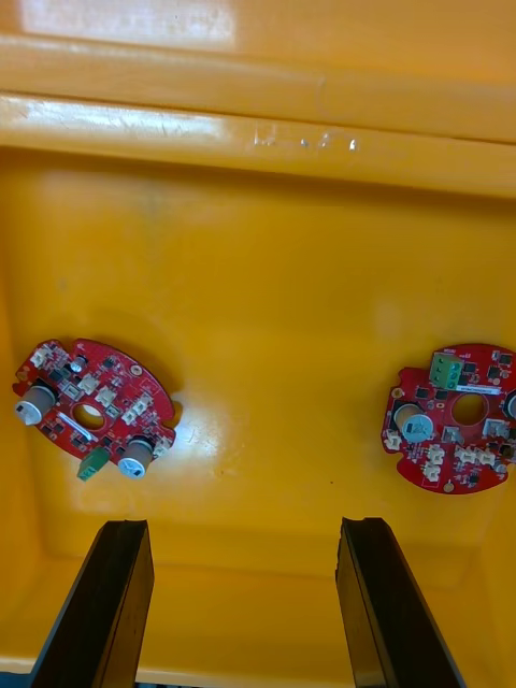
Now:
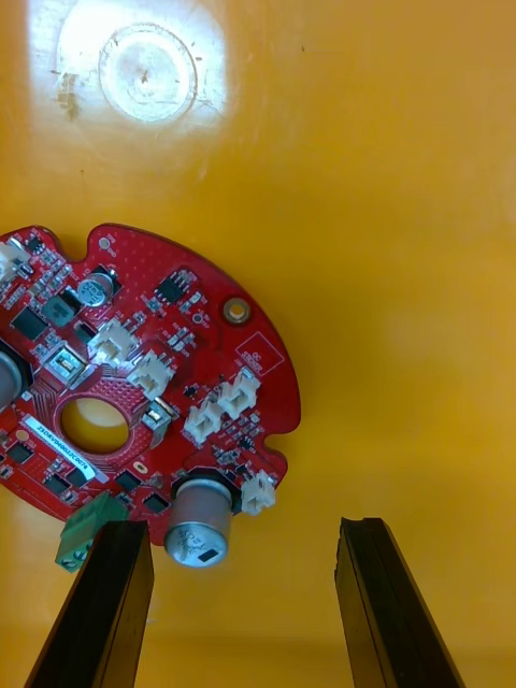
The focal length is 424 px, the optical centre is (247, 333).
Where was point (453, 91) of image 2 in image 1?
[227, 266]
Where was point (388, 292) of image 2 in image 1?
[216, 352]
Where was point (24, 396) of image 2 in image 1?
[57, 404]
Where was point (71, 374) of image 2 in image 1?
[75, 395]
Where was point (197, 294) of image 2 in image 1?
[119, 364]
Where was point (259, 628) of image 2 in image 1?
[188, 517]
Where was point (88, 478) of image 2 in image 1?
[89, 439]
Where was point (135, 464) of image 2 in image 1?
[109, 433]
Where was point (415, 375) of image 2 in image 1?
[240, 389]
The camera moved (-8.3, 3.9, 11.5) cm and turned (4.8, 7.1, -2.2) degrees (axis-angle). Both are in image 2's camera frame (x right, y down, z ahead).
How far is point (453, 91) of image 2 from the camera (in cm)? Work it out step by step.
Match in image 1: (227, 266)
Lens distortion: small
Without the rotation = (227, 266) rotated by (-4.8, -7.1, 2.2) degrees = (176, 300)
Shift in x = 176 − 453 = -277 px
Pixels from centre = 176 − 247 = -71 px
Depth = (focal length × move right − pixels from centre × move ahead) / shift = (424 × (-8.3) − (-71) × 11.5) / (-277) = (-3519.2 − (-816.5)) / (-277) = -2702.7 / (-277) = 9.8 cm
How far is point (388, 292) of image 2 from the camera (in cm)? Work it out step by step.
Match in image 1: (216, 352)
Lens distortion: small
Without the rotation = (216, 352) rotated by (-4.8, -7.1, 2.2) degrees = (161, 386)
Shift in x = 161 − 388 = -227 px
Pixels from centre = 161 − 247 = -86 px
Depth = (focal length × move right − pixels from centre × move ahead) / shift = (424 × (-8.3) − (-86) × 11.5) / (-227) = (-3519.2 − (-989)) / (-227) = -2530.2 / (-227) = 11.1 cm
